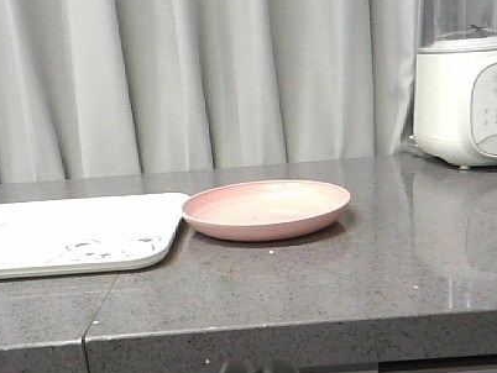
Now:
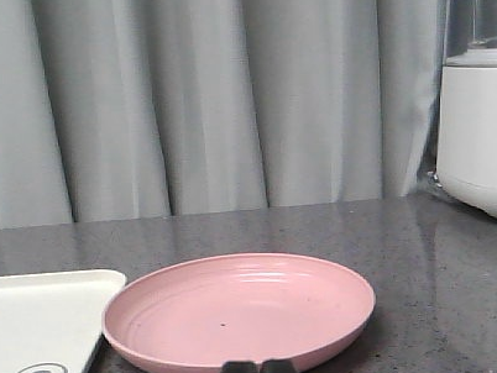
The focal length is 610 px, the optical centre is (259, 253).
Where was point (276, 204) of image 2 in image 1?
[293, 160]
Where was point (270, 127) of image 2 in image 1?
[288, 102]
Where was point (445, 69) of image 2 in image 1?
[418, 56]
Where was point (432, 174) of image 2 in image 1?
[411, 137]
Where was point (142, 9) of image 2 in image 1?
[195, 14]
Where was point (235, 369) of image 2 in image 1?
on the gripper
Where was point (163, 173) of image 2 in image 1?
[208, 137]
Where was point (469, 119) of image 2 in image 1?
[432, 92]
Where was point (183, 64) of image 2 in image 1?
[224, 55]
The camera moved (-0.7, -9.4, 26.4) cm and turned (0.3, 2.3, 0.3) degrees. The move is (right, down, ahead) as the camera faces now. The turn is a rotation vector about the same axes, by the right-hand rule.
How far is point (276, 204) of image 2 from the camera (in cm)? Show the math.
In image 1: (293, 160)
Lens distortion: small
With the camera's turn undone = (293, 160) rotated by (-0.3, -2.3, -0.3) degrees = (268, 163)
Shift in y = 163 - 204 = -41 px
Pixels from centre = 163 - 253 = -90 px
Depth = (focal length * move down - pixels from centre * move ahead) / shift = (610 * (-9.4) - (-90) * 26.4) / (-41) = (-5734 - (-2376)) / (-41) = -3358 / (-41) = 81.9 cm
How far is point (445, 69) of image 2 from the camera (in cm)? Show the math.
In image 1: (418, 56)
Lens distortion: small
With the camera's turn undone = (418, 56) rotated by (-0.3, -2.3, -0.3) degrees = (391, 61)
Shift in x = 391 - 445 = -54 px
Pixels from centre = 391 - 259 = 132 px
Depth = (focal length * move right - pixels from centre * move ahead) / shift = (610 * (-0.7) - 132 * 26.4) / (-54) = (-427 - 3484.8) / (-54) = -3911.8 / (-54) = 72.4 cm
